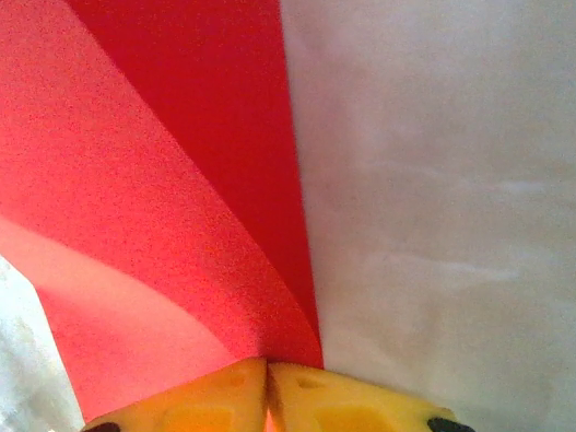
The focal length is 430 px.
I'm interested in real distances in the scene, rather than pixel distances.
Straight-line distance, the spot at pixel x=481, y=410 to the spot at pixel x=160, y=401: 50 mm.
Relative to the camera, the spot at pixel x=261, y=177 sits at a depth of 70 mm.
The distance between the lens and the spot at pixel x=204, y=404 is 70 mm.
